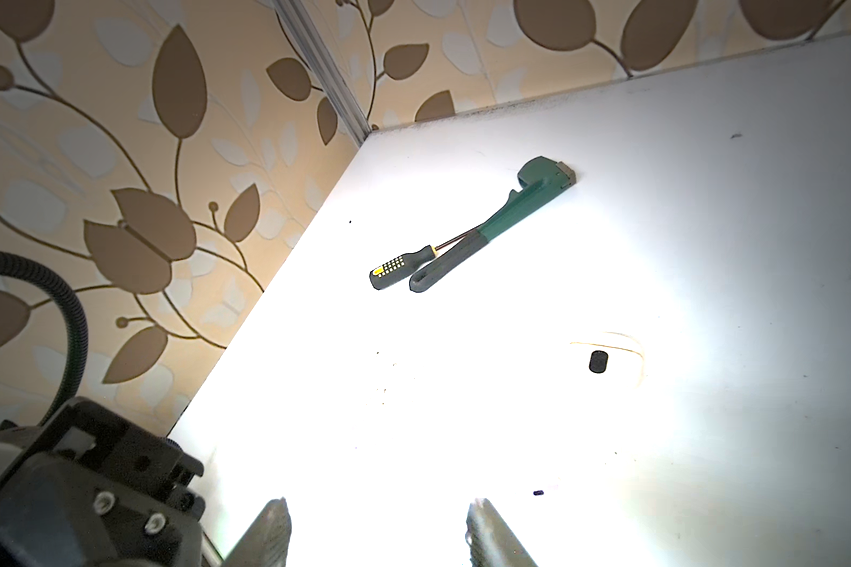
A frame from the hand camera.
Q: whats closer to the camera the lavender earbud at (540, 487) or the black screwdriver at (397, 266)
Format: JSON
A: {"answer": "lavender earbud"}
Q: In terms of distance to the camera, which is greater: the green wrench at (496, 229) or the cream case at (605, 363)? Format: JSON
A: {"answer": "green wrench"}
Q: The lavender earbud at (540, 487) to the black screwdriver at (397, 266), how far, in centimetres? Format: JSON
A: {"answer_cm": 28.2}
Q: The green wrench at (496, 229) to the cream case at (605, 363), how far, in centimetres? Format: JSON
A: {"answer_cm": 20.3}
